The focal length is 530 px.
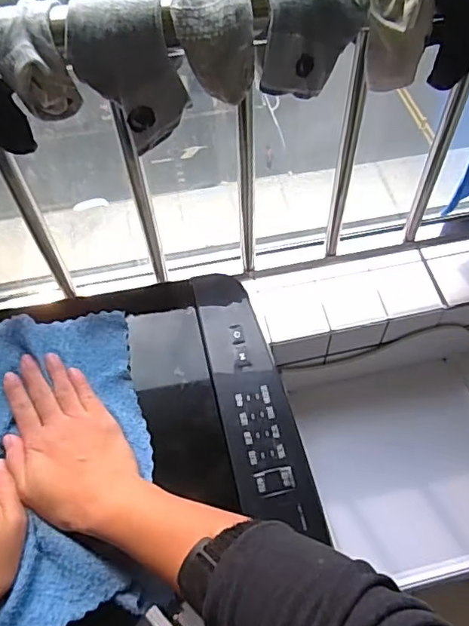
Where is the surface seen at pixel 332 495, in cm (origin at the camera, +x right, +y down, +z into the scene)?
(16.3, 30.4, 89.5)

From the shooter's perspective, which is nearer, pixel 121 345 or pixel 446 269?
pixel 121 345

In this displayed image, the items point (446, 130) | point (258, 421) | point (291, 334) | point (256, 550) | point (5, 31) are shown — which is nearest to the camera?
point (256, 550)

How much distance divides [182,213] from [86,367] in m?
0.496

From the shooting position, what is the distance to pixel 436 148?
65.5 cm

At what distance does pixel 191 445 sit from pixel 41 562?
0.490ft

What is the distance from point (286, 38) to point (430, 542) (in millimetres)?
781

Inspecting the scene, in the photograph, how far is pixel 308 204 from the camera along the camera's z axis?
1009 millimetres

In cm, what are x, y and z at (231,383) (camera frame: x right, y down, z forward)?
(-0.2, 6.9, 52.6)

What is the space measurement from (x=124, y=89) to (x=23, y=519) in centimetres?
37.0

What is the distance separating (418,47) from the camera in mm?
490

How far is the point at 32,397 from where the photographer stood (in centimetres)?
49.7

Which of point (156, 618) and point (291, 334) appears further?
point (291, 334)

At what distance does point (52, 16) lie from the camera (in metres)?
0.433

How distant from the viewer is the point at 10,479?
457 mm

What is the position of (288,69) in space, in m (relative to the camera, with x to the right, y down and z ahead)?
(0.049, -0.222, 0.476)

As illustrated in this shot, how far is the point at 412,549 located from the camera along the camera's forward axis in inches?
33.96

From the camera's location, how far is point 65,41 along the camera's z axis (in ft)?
1.439

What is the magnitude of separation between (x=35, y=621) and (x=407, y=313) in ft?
2.152

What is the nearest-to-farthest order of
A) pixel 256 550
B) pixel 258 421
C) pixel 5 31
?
1. pixel 256 550
2. pixel 5 31
3. pixel 258 421

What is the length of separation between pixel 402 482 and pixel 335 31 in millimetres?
725

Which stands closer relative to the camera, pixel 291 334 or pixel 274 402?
pixel 274 402

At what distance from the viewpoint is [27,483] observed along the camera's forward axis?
44.9cm
